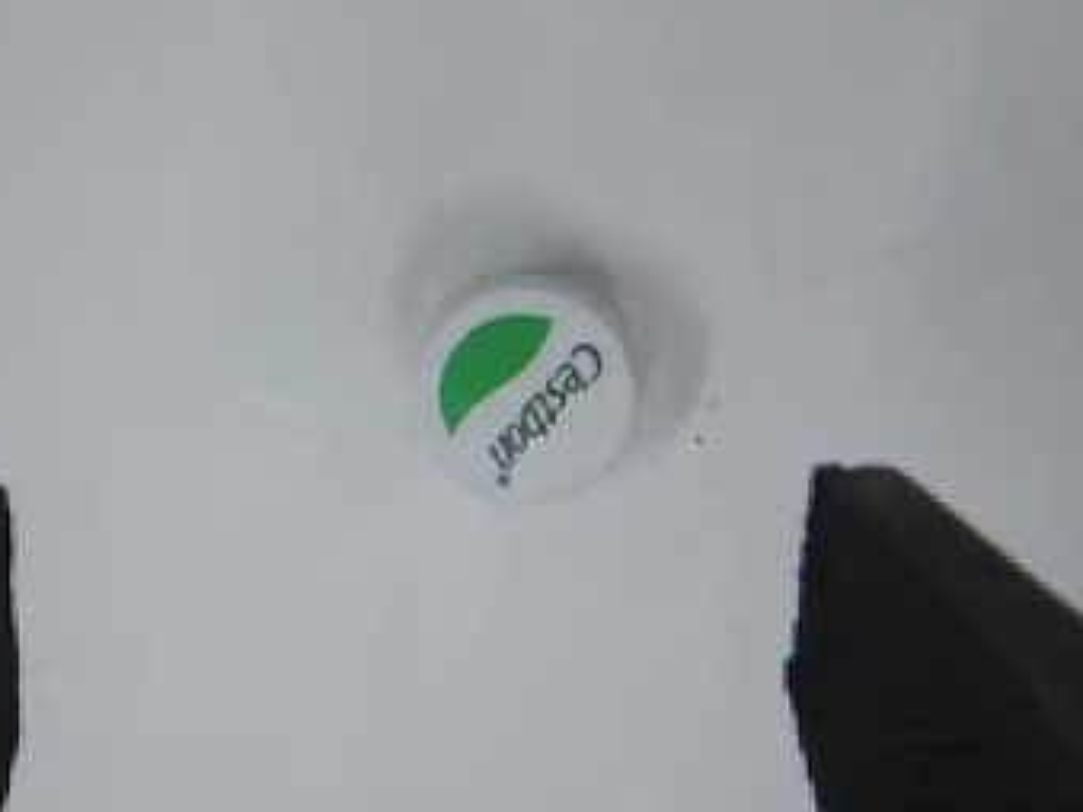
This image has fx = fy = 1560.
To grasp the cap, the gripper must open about 2.6 centimeters.
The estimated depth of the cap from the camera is 20.6 centimeters.
